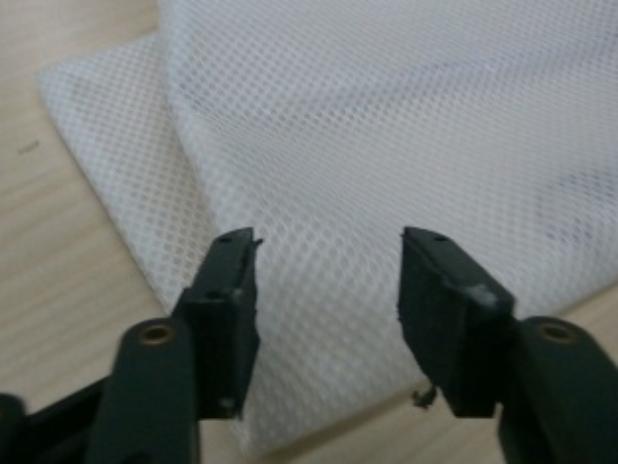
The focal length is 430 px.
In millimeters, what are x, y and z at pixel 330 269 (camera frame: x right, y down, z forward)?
(6, 11, 130)

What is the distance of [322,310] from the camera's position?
12.1 cm

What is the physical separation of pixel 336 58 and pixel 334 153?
53mm

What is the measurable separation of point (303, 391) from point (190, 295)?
49 mm

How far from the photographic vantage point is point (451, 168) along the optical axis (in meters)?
0.176

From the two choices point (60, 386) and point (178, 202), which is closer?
point (60, 386)

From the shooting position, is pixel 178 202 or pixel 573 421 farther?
pixel 178 202

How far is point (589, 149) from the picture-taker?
0.187m

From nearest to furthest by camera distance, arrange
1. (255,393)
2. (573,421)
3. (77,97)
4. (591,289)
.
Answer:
(573,421), (255,393), (591,289), (77,97)

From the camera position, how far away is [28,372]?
12.8cm

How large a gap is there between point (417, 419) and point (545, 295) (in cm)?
6.2

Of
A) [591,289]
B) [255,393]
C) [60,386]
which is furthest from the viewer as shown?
[591,289]

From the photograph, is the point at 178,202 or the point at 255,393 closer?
the point at 255,393

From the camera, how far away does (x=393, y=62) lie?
0.652 feet

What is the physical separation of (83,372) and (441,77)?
18.6cm

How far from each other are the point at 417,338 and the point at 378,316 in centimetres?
3.3

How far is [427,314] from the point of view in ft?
0.282

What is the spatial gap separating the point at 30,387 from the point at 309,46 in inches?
6.84

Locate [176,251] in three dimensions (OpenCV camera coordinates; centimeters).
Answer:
(-4.6, 0.7, 14.6)

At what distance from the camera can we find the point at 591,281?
0.510 feet

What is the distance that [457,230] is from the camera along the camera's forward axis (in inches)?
6.31

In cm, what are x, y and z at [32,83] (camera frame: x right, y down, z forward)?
(-12.1, -6.5, 18.2)

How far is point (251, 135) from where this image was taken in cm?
17.1
